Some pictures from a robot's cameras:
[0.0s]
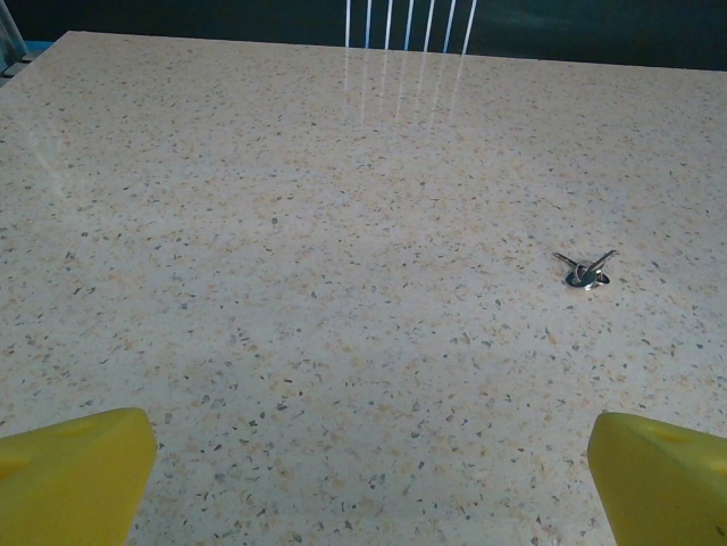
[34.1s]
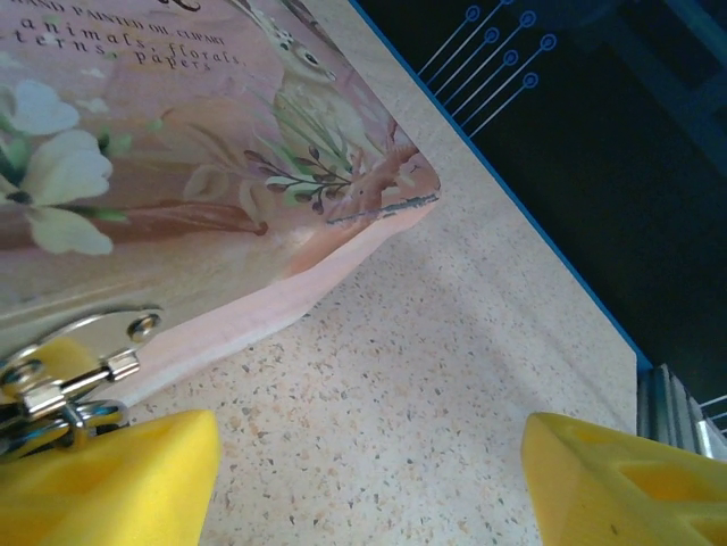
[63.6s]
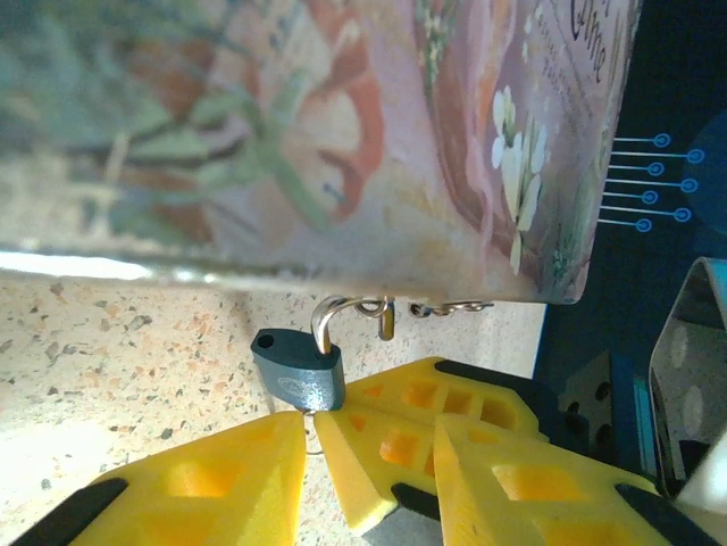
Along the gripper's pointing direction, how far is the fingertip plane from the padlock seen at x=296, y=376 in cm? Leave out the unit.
3
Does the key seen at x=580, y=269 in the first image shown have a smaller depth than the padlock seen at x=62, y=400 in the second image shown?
No.
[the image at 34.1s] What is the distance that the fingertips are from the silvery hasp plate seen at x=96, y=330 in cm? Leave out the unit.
6
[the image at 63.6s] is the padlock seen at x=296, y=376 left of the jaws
Yes.
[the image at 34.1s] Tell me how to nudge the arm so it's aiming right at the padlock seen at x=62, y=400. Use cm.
4 left, 3 up
